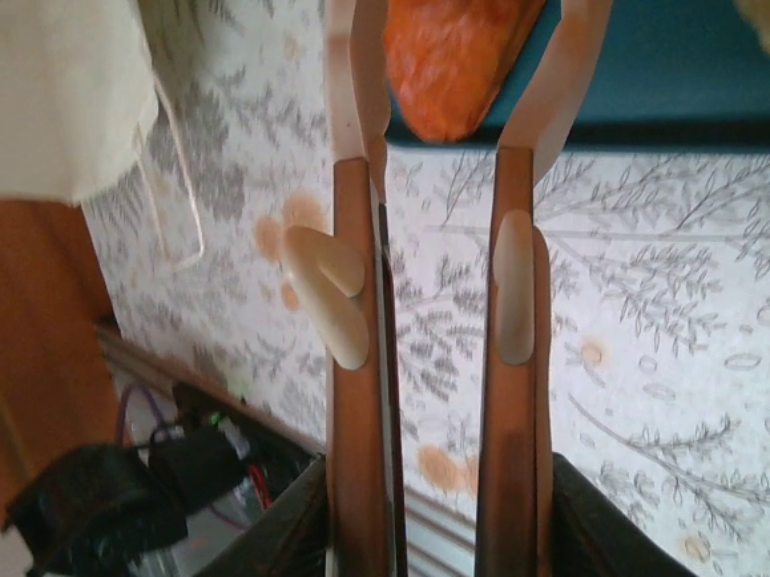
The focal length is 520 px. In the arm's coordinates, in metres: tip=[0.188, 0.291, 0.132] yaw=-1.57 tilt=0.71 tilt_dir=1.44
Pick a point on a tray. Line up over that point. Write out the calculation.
Tray: pixel (686, 81)
Where the gripper would land: (661, 295)
Gap right in the image ≈ -0.001 m
Gap up in the image ≈ 0.069 m
Image right, in the arm's axes = (cos(yaw), sin(yaw)) = (cos(-1.57), sin(-1.57)) = (0.001, -1.000)
Image up, in the arm's axes = (-sin(yaw), cos(yaw)) = (1.000, 0.001)
Move = gap right × image right + gap up × image up = -0.001 × (0.001, -1.000) + 0.069 × (1.000, 0.001) = (0.069, 0.001) m
Target = tip + move = (0.188, 0.291) + (0.069, 0.001) = (0.257, 0.292) m
Length of the move = √(0.069² + 0.001²) = 0.069 m
Lined up already (within 0.02 m)? 0.069 ≥ 0.02, so no
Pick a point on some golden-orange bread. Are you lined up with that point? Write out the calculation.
Golden-orange bread: pixel (454, 35)
Where the gripper would land: (661, 295)
Gap right in the image ≈ -0.060 m
Gap up in the image ≈ 0.084 m
Image right, in the arm's axes = (cos(yaw), sin(yaw)) = (cos(-1.57), sin(-1.57)) = (0.001, -1.000)
Image up, in the arm's axes = (-sin(yaw), cos(yaw)) = (1.000, 0.001)
Move = gap right × image right + gap up × image up = -0.060 × (0.001, -1.000) + 0.084 × (1.000, 0.001) = (0.084, 0.060) m
Target = tip + move = (0.188, 0.291) + (0.084, 0.060) = (0.272, 0.351) m
Length of the move = √(0.084² + 0.060²) = 0.103 m
Lined up (within 0.02 m)? 0.103 ≥ 0.02, so no
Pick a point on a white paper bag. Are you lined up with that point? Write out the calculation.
White paper bag: pixel (77, 95)
Where the gripper would land: (661, 295)
Gap right in the image ≈ -0.327 m
Gap up in the image ≈ 0.072 m
Image right, in the arm's axes = (cos(yaw), sin(yaw)) = (cos(-1.57), sin(-1.57)) = (0.001, -1.000)
Image up, in the arm's axes = (-sin(yaw), cos(yaw)) = (1.000, 0.001)
Move = gap right × image right + gap up × image up = -0.327 × (0.001, -1.000) + 0.072 × (1.000, 0.001) = (0.072, 0.327) m
Target = tip + move = (0.188, 0.291) + (0.072, 0.327) = (0.260, 0.618) m
Length of the move = √(0.072² + 0.327²) = 0.335 m
Lined up (within 0.02 m)? 0.335 ≥ 0.02, so no
